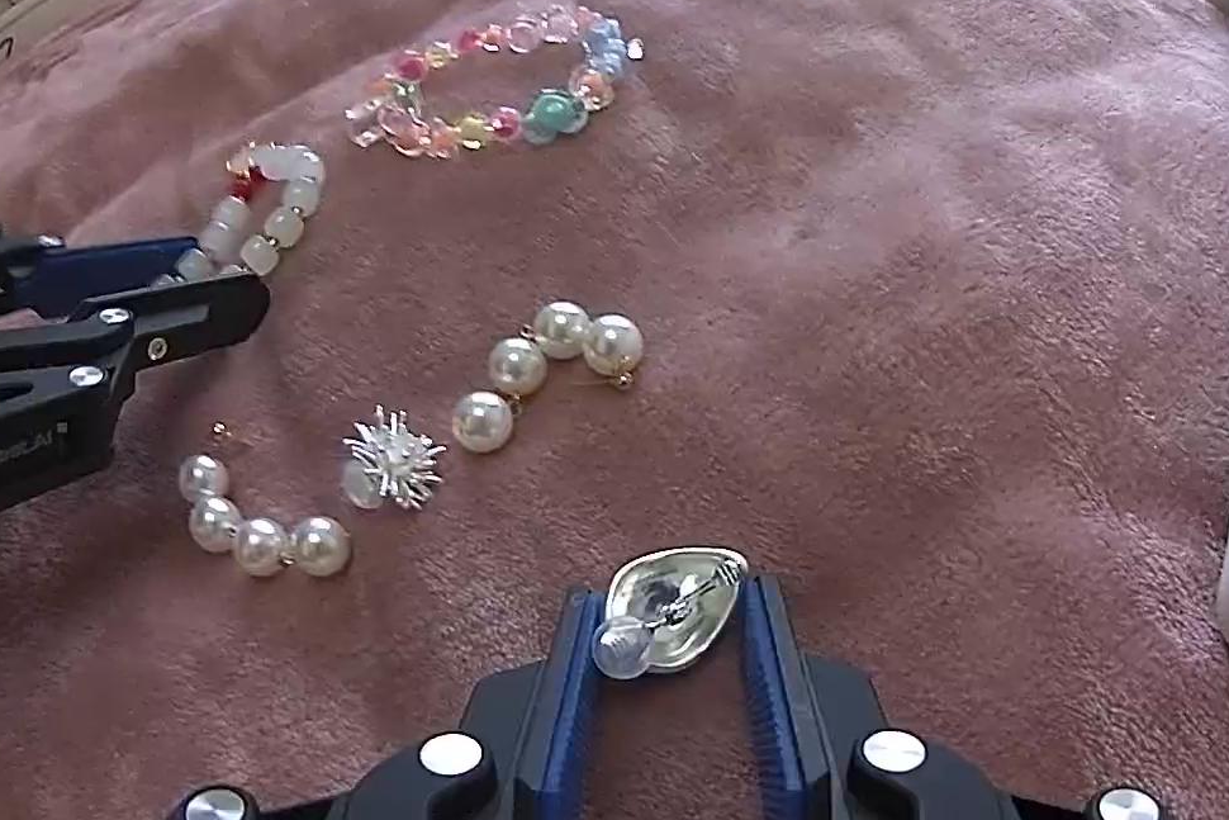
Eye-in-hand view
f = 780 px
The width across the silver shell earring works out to two centimetres.
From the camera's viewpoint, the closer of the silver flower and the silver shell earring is the silver shell earring.
